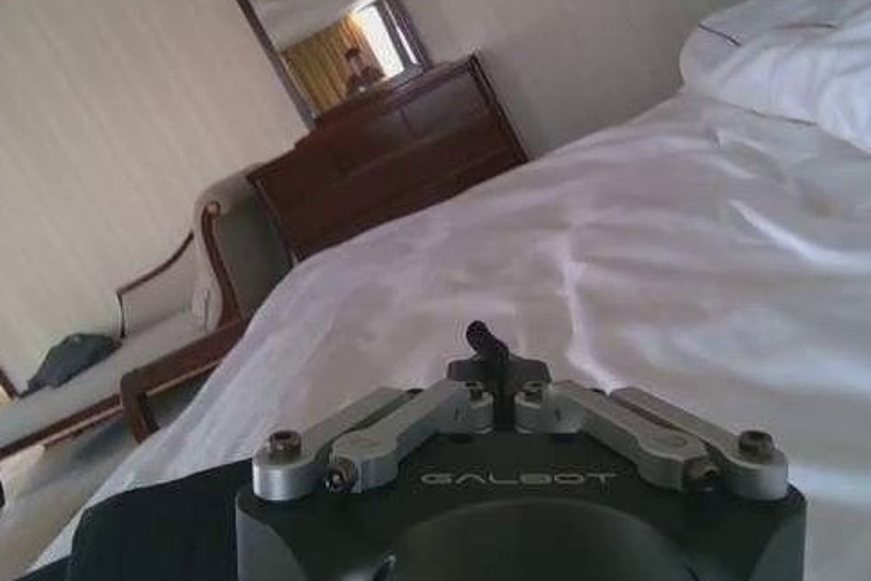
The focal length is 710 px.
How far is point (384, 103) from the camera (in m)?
3.06
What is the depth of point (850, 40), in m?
0.73
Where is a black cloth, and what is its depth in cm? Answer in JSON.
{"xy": [78, 353], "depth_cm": 344.0}
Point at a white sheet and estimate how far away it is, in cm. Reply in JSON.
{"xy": [709, 254], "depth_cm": 67.9}
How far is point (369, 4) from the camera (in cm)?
336.8
